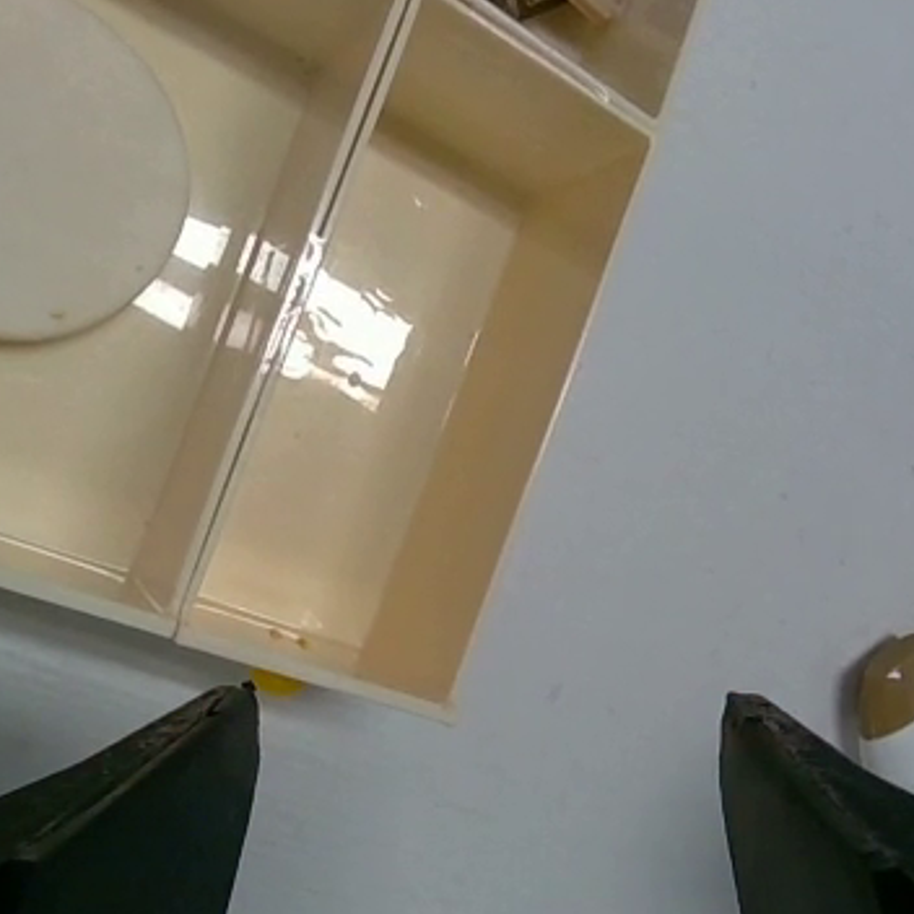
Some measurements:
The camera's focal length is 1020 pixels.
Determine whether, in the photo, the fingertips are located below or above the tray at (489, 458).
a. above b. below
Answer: b.
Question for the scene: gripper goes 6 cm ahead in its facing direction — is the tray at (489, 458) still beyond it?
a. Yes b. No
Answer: a.
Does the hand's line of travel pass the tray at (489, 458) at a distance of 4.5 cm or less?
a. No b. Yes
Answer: a.
